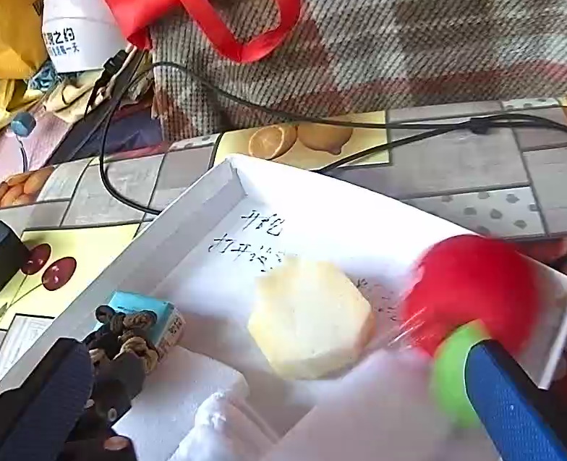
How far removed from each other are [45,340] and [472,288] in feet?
0.824

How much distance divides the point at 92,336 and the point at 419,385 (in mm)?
176

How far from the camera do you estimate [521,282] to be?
0.589ft

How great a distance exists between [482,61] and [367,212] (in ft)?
0.905

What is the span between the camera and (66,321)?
26.3 cm

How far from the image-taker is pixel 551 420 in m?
0.075

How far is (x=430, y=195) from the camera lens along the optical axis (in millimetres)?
310

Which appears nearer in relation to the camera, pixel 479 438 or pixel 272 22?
pixel 479 438

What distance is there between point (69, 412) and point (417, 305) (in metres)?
0.153

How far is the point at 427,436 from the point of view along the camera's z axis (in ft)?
0.547

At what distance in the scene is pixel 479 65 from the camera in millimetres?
418

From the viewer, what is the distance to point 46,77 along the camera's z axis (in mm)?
662

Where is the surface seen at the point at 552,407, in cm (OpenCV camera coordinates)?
(5.9, 3.9, 7.9)

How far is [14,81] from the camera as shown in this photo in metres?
0.665

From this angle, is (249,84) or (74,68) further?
(74,68)

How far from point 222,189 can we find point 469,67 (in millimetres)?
297

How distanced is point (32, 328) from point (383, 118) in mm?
352

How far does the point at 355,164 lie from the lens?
0.348 metres

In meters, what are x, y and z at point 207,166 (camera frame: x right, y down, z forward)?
(-0.068, -0.057, 0.397)

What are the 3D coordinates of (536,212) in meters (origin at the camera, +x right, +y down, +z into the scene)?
(0.174, -0.011, 0.272)

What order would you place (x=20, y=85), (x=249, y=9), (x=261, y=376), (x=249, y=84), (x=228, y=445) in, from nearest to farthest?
(x=228, y=445) < (x=261, y=376) < (x=249, y=9) < (x=249, y=84) < (x=20, y=85)

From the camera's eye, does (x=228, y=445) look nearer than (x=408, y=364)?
Yes

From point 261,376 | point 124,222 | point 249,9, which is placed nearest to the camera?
point 261,376
